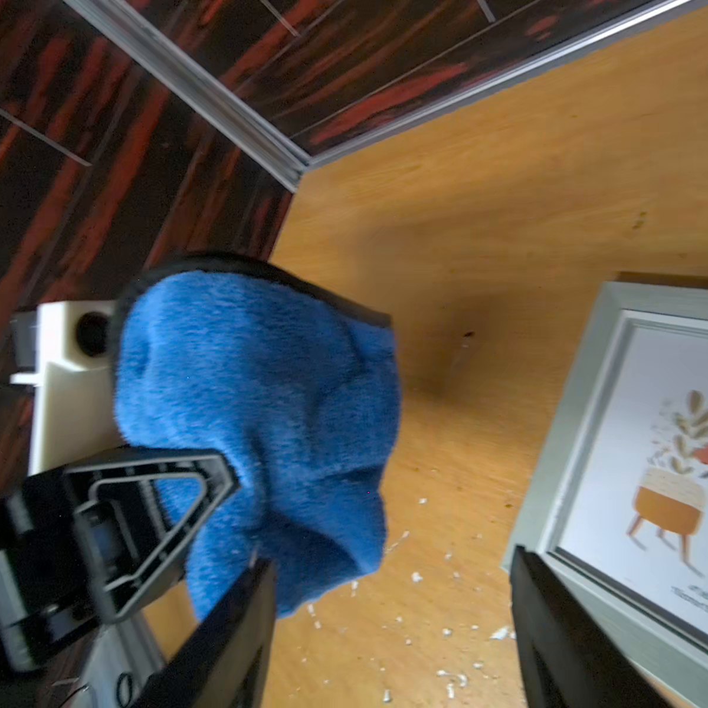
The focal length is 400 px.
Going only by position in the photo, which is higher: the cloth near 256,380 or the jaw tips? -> the cloth near 256,380
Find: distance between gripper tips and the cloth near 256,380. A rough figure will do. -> 8 centimetres
